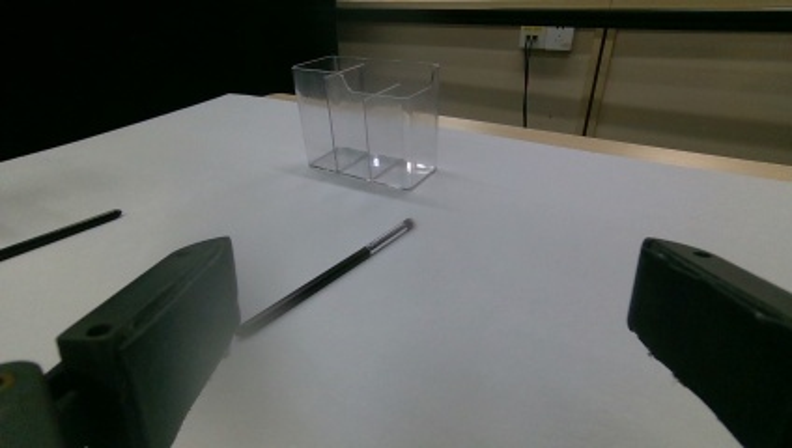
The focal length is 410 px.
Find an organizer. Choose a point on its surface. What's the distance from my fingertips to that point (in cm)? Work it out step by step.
Where the fingertips would meet: at (427, 247), depth: about 11.2 cm
Organizer: at (367, 98), depth: about 34.0 cm
Ahead = object depth - fingertip depth = 34.0 - 11.2 = 22.8 cm
Right of the fingertips: about -3.3 cm
Down from the fingertips: about -11.1 cm
Distance = sqrt(ahead^2 + right^2 + down^2) = sqrt(22.8^2 + (-3.3)^2 + (-11.1)^2) = 25.6 cm
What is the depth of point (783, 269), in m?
0.255
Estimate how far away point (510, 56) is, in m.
1.425
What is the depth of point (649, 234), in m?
0.295
